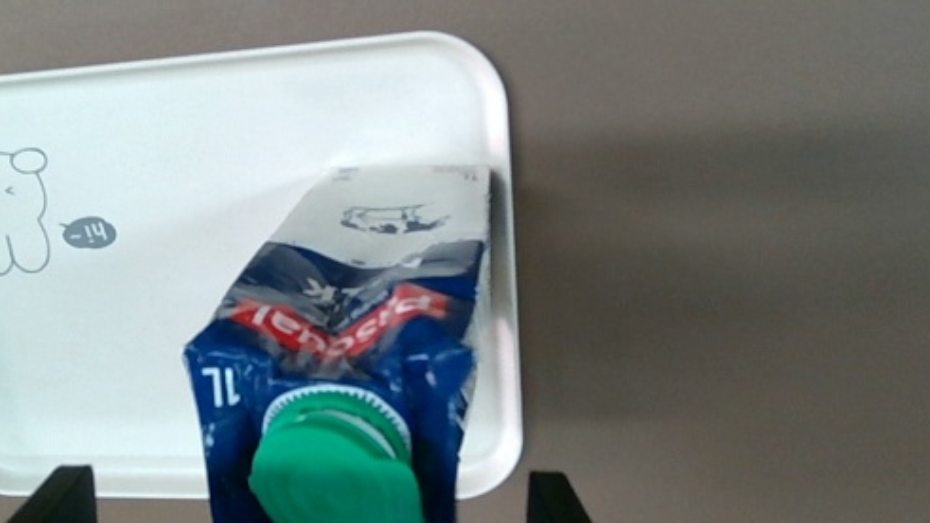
<question>Current distance from fingertips to the tray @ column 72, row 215?
[A] 0.426 metres
[B] 0.235 metres</question>
<answer>[B] 0.235 metres</answer>
